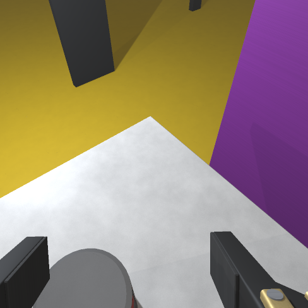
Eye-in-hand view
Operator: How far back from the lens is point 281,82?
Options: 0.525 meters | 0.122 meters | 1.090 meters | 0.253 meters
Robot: 0.525 meters
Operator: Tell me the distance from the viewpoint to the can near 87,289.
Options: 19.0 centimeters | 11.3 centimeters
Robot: 19.0 centimeters
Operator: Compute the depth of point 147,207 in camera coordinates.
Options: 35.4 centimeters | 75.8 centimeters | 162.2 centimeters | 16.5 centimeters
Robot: 35.4 centimeters
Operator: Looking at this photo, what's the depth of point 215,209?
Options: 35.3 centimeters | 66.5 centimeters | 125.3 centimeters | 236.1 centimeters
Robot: 35.3 centimeters
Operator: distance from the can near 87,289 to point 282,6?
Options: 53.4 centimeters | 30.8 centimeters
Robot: 53.4 centimeters
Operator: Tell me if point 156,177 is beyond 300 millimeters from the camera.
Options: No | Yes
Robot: Yes
